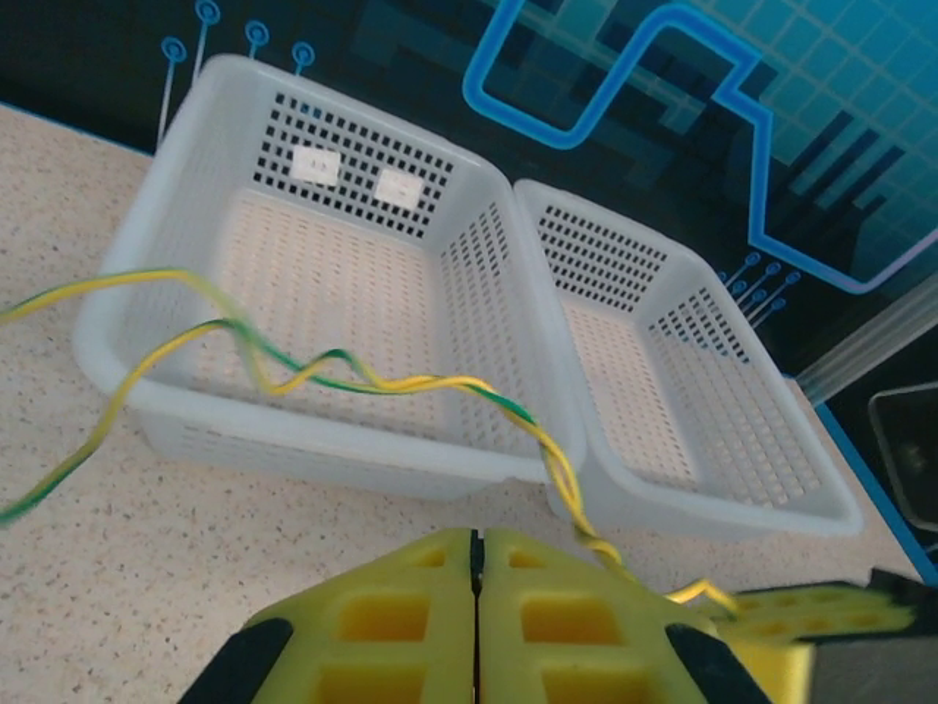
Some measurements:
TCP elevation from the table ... 24 centimetres
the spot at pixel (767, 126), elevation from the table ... 25 centimetres
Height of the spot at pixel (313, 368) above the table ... 2 centimetres
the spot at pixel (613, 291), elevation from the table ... 4 centimetres
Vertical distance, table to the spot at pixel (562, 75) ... 20 centimetres
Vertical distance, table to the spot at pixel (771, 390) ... 10 centimetres
